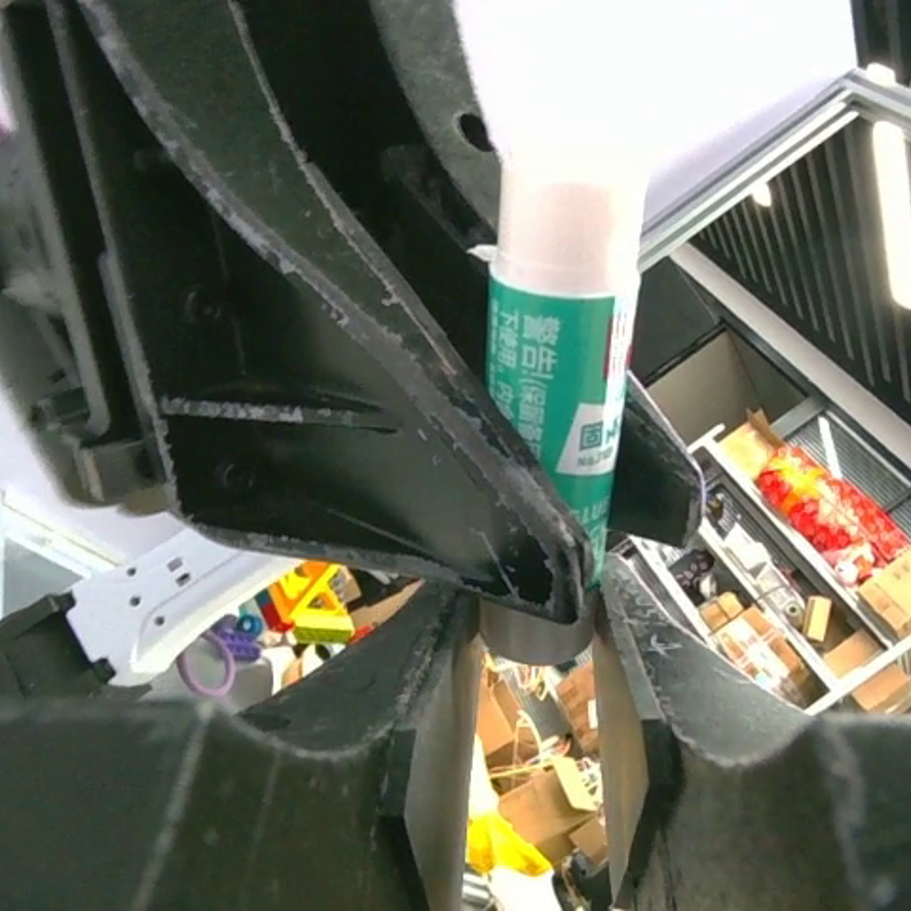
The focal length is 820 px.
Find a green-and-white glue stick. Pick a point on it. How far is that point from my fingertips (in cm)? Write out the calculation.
Where the fingertips would meet: pixel (534, 567), depth ≈ 14.9 cm
Green-and-white glue stick: pixel (562, 304), depth ≈ 10.1 cm
Ahead = object depth − fingertip depth = 10.1 − 14.9 = -4.8 cm
Right of the fingertips ≈ 0.4 cm
Down from the fingertips ≈ -3.8 cm
Total distance = √(ahead² + right² + down²) = √((-4.8)² + 0.4² + (-3.8)²) = 6.1 cm
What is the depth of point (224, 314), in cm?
14.1
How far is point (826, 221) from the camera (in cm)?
398.0
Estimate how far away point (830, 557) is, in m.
3.956
